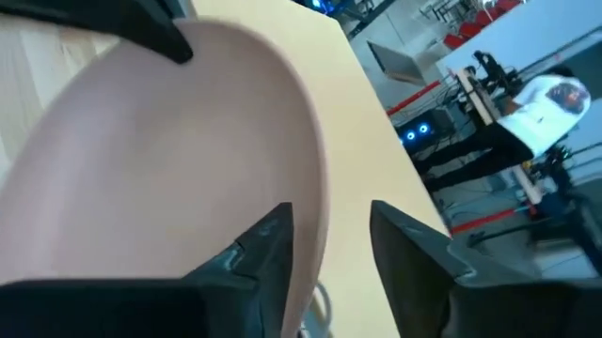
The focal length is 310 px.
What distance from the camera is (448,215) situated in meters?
2.99

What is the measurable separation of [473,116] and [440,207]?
0.91 metres

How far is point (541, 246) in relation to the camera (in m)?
2.94

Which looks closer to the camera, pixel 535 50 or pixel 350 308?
pixel 350 308

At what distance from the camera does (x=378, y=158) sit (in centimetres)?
100.1

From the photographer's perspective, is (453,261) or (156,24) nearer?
(453,261)

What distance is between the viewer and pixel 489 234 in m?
2.84

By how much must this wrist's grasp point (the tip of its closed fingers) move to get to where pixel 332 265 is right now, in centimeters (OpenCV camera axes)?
(5.6, 18.6, 53.6)

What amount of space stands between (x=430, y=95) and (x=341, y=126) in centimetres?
236.9

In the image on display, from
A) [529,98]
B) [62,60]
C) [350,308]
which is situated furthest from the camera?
[529,98]

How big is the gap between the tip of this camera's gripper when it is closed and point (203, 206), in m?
0.07

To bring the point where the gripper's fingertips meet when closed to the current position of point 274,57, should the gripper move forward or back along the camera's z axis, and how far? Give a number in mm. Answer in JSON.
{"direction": "forward", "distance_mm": 31}

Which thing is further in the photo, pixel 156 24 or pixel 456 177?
pixel 456 177

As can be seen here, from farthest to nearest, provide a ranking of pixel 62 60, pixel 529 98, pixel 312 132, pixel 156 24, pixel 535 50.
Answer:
pixel 535 50 > pixel 529 98 > pixel 62 60 > pixel 156 24 > pixel 312 132

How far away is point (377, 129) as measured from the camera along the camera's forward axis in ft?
3.60

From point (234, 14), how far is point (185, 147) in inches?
29.69

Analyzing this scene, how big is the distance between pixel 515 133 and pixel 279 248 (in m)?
2.55

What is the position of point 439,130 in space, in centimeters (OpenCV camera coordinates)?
(117.4, -32.6, 257.8)

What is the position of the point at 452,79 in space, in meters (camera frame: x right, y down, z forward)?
(1.383, -0.812, 2.766)

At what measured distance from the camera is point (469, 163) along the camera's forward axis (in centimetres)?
249.1

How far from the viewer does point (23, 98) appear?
0.39 metres

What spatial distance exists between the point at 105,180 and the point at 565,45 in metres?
3.89

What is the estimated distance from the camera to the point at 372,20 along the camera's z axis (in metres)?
3.50

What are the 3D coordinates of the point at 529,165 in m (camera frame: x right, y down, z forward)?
(1.900, -0.023, 2.522)

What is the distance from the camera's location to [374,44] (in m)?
3.98

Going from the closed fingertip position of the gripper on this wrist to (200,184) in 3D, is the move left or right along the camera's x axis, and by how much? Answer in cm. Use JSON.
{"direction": "left", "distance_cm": 6.0}

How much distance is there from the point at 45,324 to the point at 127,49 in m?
0.19
